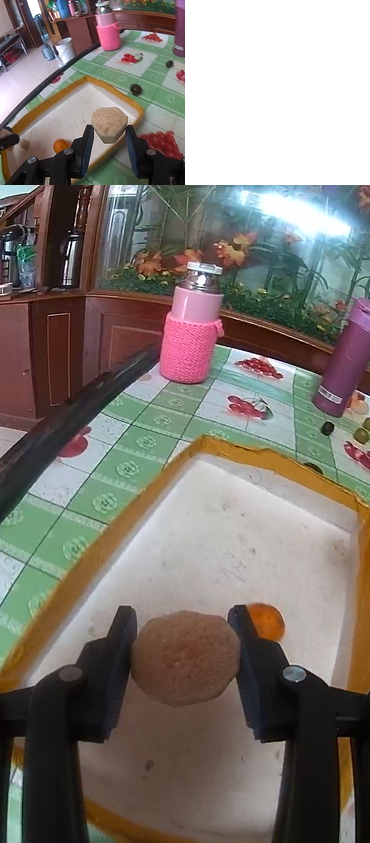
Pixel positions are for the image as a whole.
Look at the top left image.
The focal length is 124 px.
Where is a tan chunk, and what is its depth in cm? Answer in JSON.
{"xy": [109, 124], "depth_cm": 10.3}
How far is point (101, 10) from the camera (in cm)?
34.1
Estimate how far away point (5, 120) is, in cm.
28.8
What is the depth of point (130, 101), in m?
0.220
